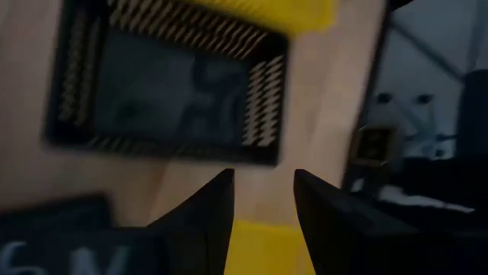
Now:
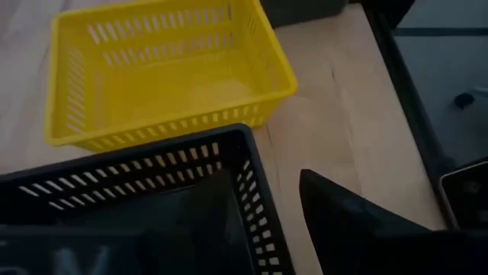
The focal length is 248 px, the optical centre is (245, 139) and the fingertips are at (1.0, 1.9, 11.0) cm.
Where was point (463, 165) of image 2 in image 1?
[377, 125]
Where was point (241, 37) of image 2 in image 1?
out of view
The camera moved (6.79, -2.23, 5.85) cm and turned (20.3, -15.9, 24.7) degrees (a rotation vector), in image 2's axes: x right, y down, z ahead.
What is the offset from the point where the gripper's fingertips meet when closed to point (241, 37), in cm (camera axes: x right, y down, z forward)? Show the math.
Same point in image 1: out of view, so can't triangulate
Depth ≈ 24.3 cm
Right of the camera = (x − centre x) × depth ÷ focal length = (241 − 245) × 24.3 ÷ 248 = -0.4 cm
Down from the camera = (y − centre y) × depth ÷ focal length = (37 − 139) × 24.3 ÷ 248 = -10.0 cm
Offset = (right, down, depth) − fingertips = (-0.4, -10.0, 24.3) − (1.0, 1.9, 11.0) = (-1.4, -11.9, 13.3) cm
Between the fingers? no
